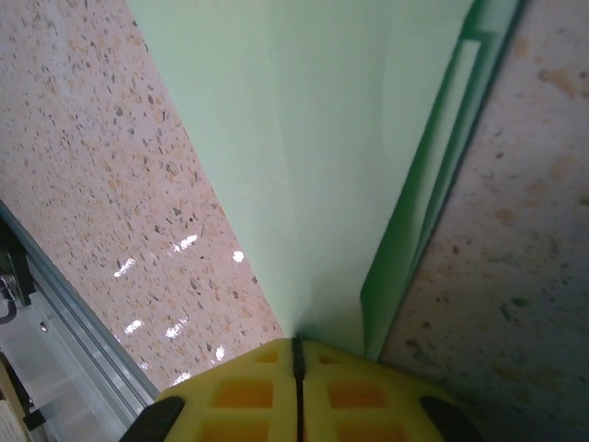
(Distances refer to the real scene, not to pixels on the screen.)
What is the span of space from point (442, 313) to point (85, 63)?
0.13 m

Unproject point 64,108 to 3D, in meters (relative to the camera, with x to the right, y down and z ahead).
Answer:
(-0.091, -0.046, 0.141)

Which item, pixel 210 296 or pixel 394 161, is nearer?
pixel 394 161

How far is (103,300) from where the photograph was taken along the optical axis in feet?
0.63

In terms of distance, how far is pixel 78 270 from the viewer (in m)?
0.20

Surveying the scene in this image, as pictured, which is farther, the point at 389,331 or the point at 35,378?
the point at 35,378

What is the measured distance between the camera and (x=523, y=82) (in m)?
0.05

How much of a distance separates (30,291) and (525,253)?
36.4cm

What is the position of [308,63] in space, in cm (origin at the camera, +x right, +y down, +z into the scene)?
(0.2, -2.8, 6.4)

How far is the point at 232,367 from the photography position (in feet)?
0.24

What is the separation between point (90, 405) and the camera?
0.995ft

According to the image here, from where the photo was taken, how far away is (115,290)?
17.4 cm

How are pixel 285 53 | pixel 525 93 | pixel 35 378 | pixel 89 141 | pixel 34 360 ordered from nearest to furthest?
1. pixel 525 93
2. pixel 285 53
3. pixel 89 141
4. pixel 34 360
5. pixel 35 378

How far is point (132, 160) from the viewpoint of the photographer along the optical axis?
119 millimetres

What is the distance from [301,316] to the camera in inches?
3.46

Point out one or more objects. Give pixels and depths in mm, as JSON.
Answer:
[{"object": "speckled counter", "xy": [92, 184], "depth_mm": 149}]

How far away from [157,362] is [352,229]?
0.457 ft

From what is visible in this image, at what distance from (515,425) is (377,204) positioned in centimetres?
4.5
